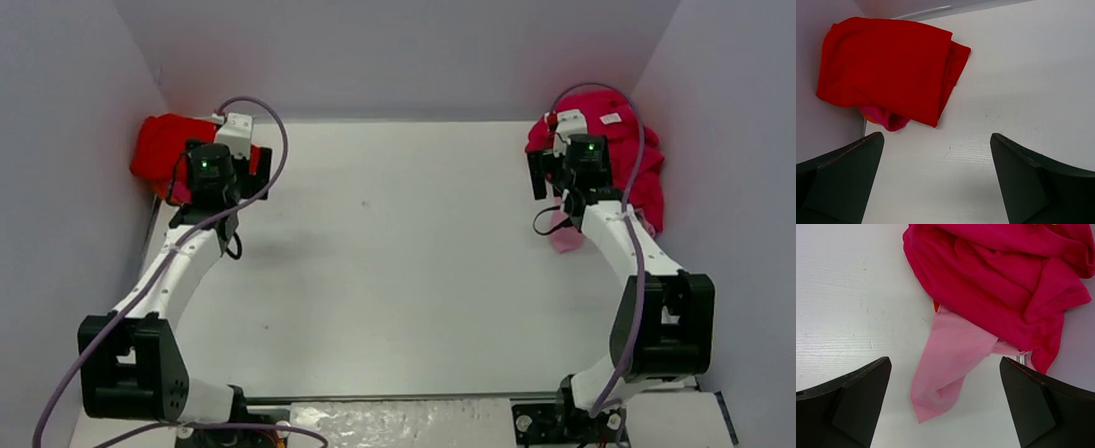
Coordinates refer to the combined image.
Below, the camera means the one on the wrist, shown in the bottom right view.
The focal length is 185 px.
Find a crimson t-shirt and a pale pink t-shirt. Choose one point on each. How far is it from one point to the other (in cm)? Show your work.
Crimson t-shirt: pixel (1001, 275), depth ≈ 27.2 cm
Pale pink t-shirt: pixel (945, 364), depth ≈ 27.2 cm
Offset across the image ≈ 15.5 cm
Depth offset = 27.2 − 27.2 = 0.0 cm
Distance = √(offset across the image² + depth offset²) = √(15.5² + 0.0²) = 15.5 cm
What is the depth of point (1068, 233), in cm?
24.7
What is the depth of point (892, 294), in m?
0.29
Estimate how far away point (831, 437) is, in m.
0.07
